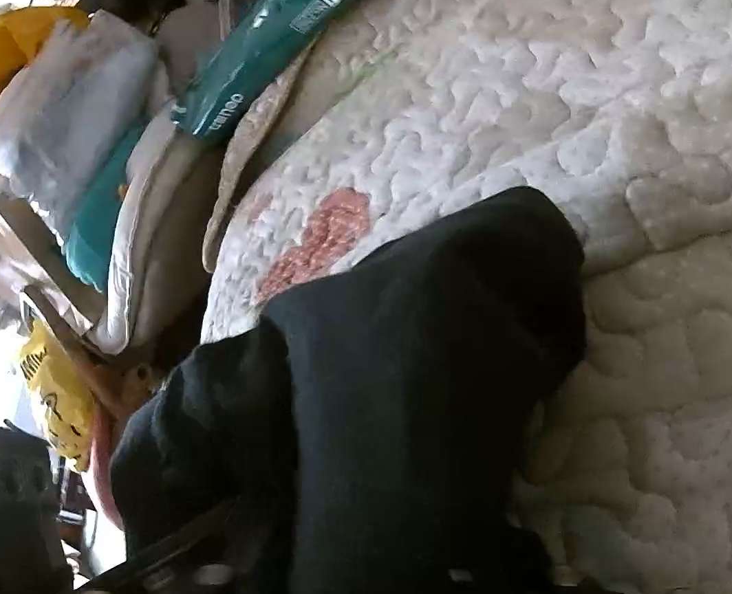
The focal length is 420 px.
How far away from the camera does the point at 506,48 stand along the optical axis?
0.179 m

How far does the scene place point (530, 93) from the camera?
0.155 metres

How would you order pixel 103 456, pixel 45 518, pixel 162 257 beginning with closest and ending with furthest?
pixel 45 518
pixel 162 257
pixel 103 456

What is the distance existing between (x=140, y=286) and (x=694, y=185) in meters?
0.568

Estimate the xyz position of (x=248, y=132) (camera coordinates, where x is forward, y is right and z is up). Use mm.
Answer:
(381, -113, 164)

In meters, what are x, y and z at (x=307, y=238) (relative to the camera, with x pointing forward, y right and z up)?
(0.242, -0.033, 0.035)

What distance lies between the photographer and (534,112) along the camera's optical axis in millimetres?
149

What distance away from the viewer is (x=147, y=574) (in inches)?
3.34

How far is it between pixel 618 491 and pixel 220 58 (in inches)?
18.86

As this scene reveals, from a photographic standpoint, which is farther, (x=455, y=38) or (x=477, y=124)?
(x=455, y=38)

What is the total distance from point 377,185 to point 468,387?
0.140 m

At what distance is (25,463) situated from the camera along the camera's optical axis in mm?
138

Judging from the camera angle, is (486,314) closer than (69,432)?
Yes

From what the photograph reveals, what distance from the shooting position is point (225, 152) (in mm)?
452

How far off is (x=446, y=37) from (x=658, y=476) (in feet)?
0.847

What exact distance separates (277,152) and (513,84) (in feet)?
0.891

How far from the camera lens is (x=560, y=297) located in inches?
4.06

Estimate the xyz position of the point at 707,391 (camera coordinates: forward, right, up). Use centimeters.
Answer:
(7.7, 8.3, -1.8)

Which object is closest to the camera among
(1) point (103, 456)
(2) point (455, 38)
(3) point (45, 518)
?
(3) point (45, 518)

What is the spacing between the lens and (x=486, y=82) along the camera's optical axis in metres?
0.179

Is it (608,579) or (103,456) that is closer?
(608,579)

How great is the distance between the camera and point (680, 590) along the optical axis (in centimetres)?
6.0

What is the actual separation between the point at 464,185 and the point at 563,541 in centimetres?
12.1
